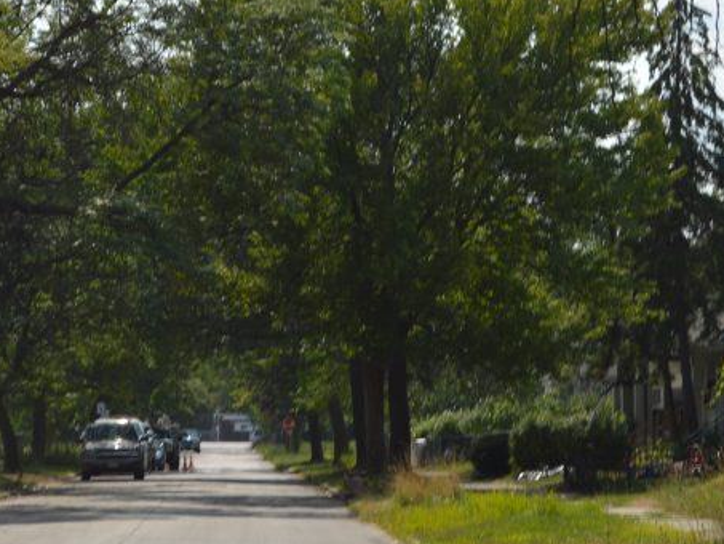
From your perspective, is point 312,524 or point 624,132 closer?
point 312,524

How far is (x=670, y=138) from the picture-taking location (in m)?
59.3

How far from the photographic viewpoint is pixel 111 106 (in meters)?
41.6

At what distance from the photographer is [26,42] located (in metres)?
41.5

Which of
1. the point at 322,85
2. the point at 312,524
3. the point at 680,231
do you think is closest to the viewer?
the point at 312,524

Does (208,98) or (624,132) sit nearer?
(208,98)

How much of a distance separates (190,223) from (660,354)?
18.3 meters

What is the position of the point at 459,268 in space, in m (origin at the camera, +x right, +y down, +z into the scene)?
(2.14, -0.09, 47.28)

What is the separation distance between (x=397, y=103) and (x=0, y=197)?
9.61 metres

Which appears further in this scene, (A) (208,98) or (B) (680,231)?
(B) (680,231)

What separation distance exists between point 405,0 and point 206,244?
7430 millimetres

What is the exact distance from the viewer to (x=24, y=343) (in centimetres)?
5695

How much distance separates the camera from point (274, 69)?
41825mm

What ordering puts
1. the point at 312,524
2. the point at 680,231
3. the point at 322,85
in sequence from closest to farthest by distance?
the point at 312,524 < the point at 322,85 < the point at 680,231

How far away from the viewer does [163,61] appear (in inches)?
1637

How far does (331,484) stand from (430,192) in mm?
14974

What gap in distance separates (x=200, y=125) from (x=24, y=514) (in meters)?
8.61

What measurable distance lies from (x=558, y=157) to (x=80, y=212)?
38.1 feet

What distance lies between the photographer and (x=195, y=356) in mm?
54168

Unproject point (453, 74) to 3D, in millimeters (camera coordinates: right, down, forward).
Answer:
(1978, -4293, 46608)

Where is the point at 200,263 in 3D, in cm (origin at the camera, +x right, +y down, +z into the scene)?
(-367, -20, 4857)

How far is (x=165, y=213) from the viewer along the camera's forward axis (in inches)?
1812

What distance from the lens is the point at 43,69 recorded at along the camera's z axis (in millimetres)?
41873
